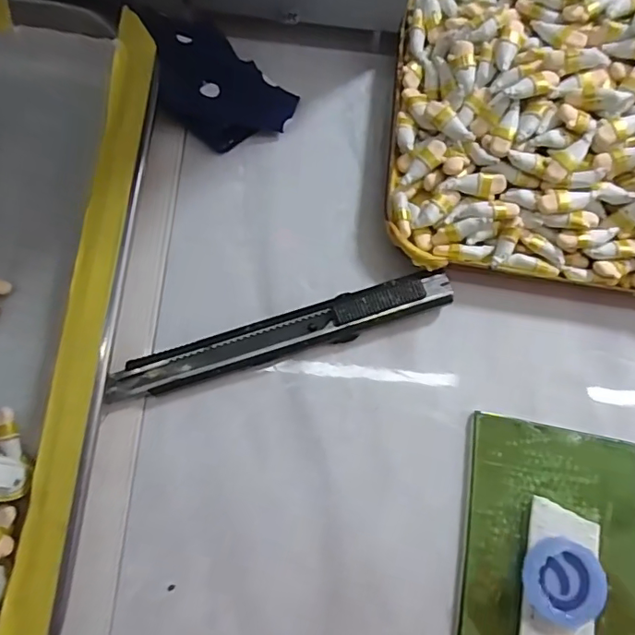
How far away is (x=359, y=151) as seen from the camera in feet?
0.716

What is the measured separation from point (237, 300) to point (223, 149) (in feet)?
0.213

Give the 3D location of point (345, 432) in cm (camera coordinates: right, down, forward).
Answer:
(1.0, 4.2, 18.9)

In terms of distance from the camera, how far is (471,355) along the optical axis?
0.656ft

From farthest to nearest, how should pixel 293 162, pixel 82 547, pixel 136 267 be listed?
pixel 293 162
pixel 136 267
pixel 82 547

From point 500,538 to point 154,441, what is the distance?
0.128 metres

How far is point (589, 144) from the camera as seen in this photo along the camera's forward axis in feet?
0.629

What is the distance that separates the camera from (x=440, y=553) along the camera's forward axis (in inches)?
7.22

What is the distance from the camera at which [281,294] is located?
0.202 metres

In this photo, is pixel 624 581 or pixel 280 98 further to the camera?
pixel 280 98

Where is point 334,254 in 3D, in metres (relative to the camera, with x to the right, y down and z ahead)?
(0.007, -0.025, 0.207)

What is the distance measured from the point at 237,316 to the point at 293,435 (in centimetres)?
5.0

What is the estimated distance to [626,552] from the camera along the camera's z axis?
184mm

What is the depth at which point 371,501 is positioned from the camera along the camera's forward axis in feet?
0.607

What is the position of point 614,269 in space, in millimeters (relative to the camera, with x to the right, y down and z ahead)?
(112, -18, 194)

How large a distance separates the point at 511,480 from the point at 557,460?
0.019m

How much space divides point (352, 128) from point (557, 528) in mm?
174

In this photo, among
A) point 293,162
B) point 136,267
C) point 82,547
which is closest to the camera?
point 82,547

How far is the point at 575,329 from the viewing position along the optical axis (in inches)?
8.04

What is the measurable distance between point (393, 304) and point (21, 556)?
14.7 centimetres

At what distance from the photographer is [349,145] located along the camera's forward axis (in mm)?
218

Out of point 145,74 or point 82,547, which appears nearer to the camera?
point 82,547
